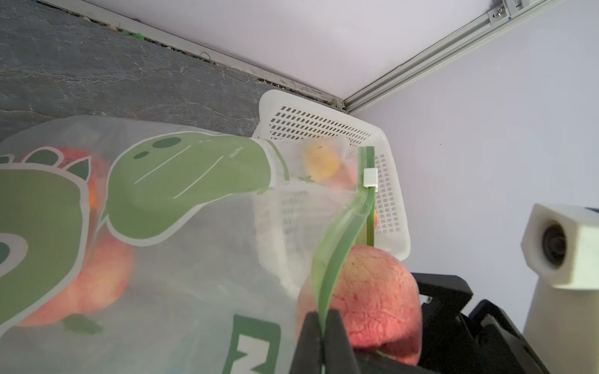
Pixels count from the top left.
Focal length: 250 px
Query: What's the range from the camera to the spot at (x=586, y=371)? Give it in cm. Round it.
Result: 8 centimeters.
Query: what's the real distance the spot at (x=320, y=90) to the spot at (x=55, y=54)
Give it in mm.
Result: 484 millimeters.
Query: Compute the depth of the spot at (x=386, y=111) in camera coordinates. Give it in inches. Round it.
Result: 26 inches.
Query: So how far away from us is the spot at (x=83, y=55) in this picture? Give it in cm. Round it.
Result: 31 centimeters.
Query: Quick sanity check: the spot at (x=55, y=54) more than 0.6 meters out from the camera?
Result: No.
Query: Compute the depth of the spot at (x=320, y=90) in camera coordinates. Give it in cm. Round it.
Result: 64 centimeters.
